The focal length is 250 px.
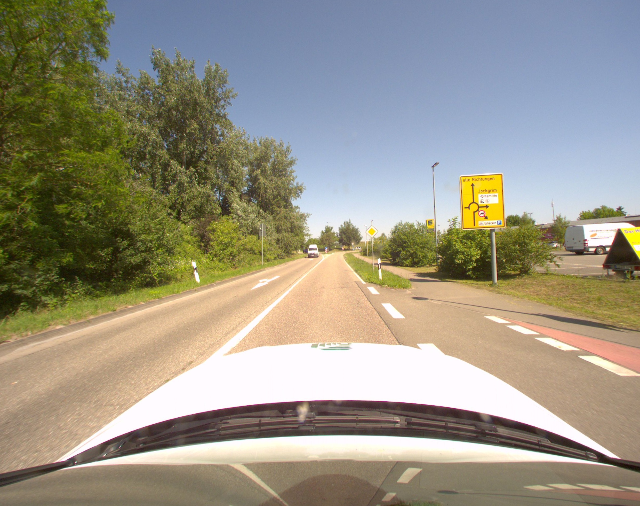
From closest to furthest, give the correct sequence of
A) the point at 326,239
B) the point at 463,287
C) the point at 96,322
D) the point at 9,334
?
the point at 9,334
the point at 96,322
the point at 463,287
the point at 326,239

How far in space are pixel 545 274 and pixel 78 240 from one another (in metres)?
18.3

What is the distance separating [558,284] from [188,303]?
40.6ft

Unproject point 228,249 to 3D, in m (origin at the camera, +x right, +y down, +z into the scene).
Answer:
(-7.59, -0.27, 21.01)

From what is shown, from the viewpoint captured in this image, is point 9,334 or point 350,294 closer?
point 9,334

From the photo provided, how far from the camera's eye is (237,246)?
847 inches

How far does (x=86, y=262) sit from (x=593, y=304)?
15829 millimetres

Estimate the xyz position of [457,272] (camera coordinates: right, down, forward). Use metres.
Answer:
(7.25, 1.02, 12.99)

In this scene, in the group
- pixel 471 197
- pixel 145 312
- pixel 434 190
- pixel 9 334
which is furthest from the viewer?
pixel 434 190

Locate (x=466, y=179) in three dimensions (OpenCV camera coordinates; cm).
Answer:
(601, -299, 999)

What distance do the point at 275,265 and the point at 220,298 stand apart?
14.3m

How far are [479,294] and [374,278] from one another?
4151mm

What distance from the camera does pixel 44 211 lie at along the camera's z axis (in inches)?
330

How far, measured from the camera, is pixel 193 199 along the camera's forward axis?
1265 inches

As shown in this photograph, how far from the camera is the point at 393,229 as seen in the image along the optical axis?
2307 centimetres

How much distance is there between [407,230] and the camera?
23225 millimetres

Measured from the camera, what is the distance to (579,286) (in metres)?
7.90

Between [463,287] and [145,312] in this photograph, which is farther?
[463,287]

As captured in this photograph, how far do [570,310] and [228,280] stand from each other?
12.1m

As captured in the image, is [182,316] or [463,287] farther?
[463,287]

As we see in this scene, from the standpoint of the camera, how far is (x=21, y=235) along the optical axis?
931cm

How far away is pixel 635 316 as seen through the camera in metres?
5.21

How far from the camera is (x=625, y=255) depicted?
9.23 metres
